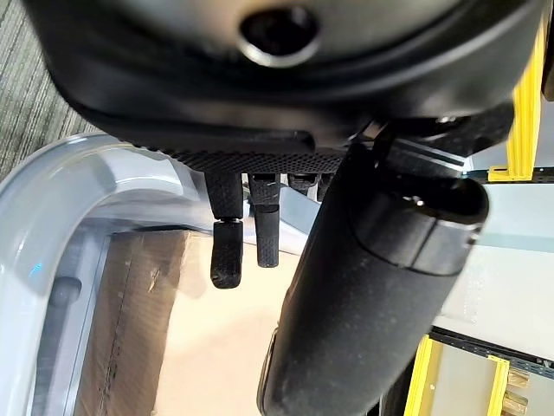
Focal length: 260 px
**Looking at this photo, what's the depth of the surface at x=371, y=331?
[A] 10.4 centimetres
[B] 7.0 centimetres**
[B]

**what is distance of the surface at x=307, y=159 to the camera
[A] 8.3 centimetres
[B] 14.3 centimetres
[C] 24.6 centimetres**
[A]

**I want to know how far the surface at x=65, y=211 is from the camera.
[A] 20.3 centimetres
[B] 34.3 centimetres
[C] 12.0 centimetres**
[C]

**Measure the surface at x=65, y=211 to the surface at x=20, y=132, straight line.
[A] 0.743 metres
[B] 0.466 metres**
[B]

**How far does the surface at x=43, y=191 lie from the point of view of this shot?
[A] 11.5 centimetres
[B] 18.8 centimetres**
[A]

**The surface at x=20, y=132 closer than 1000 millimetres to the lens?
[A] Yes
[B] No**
[A]

